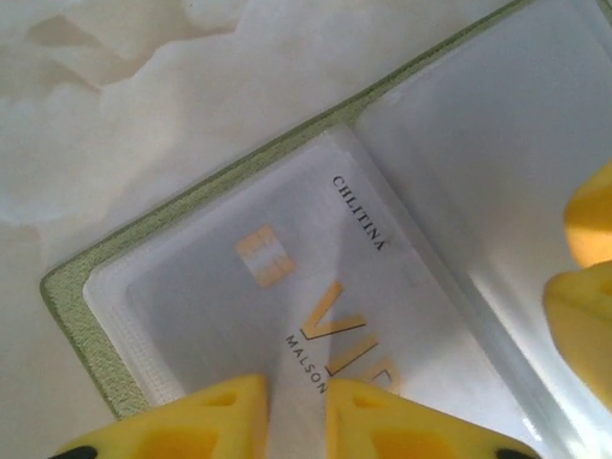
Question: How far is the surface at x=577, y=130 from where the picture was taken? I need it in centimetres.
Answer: Roughly 12.4 centimetres from the viewpoint.

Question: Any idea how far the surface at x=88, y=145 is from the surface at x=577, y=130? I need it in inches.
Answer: Somewhere around 4.8 inches.

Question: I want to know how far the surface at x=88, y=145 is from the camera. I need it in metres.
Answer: 0.104 metres.

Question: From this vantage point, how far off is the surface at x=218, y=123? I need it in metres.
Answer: I'd estimate 0.109 metres.

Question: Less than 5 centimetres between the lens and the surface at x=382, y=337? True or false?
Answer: False

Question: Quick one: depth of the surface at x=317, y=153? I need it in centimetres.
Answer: About 10.5 centimetres from the camera.

